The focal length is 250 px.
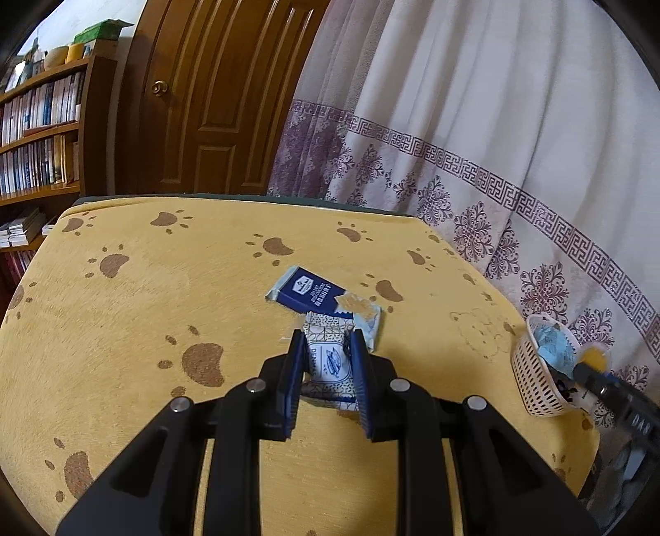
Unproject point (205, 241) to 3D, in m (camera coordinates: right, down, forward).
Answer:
(-0.161, -0.040, 0.306)

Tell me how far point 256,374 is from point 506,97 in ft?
2.151

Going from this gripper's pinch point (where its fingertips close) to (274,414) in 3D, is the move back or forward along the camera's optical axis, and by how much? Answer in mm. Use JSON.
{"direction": "back", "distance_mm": 64}

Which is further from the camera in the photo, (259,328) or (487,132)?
(487,132)

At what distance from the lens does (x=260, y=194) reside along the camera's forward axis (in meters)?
1.215

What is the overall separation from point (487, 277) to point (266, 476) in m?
0.551

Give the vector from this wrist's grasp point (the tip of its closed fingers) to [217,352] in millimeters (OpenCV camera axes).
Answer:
(-95, 35, 67)

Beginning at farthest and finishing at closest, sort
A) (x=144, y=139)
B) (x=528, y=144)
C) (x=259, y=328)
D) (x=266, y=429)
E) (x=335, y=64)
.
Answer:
(x=144, y=139)
(x=335, y=64)
(x=528, y=144)
(x=259, y=328)
(x=266, y=429)

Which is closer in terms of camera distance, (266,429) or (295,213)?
(266,429)

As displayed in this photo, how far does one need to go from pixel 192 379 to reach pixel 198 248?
0.177m

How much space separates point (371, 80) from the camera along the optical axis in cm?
55.2

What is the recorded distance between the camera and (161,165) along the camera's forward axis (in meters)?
0.911

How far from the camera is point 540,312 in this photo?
1.138 ft

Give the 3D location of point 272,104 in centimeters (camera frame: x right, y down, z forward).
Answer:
(-25.0, -75.8, 95.0)

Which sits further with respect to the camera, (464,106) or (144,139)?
(144,139)

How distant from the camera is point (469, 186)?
1.631 feet

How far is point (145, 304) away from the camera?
0.666ft

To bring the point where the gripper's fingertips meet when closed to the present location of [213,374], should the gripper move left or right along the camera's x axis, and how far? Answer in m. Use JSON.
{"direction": "left", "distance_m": 0.093}

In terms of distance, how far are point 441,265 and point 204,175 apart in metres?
1.086

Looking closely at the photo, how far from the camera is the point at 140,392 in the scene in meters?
0.141

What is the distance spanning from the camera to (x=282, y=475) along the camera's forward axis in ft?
0.440

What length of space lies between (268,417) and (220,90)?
47.31 inches

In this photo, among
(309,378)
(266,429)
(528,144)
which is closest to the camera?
(266,429)

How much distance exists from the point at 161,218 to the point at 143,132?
2.984 feet

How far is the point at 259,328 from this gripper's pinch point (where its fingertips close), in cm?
12.3

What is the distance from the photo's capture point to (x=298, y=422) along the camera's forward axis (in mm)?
172

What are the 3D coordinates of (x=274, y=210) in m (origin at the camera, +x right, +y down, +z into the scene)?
(-0.093, -0.109, 0.429)
